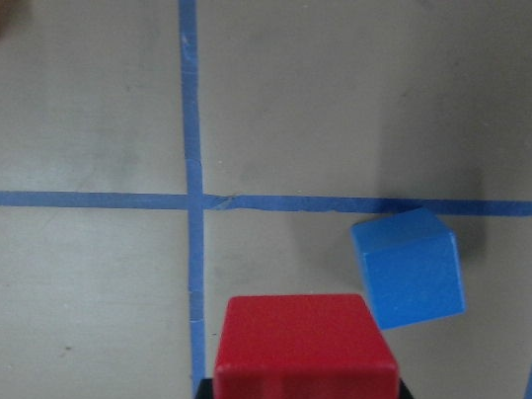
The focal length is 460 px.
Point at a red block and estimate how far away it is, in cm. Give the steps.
Location: (306, 380)
Edges: (213, 384), (398, 384)
Apparent size = 398 - 213 = 185 px
Physical size ≈ 4.9 cm
Distance from the camera = focal length * physical size / apparent size = 460 * 4.9 / 185 = 12.2 cm
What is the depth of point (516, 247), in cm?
29.1
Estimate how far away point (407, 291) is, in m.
0.248
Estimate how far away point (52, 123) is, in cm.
27.6
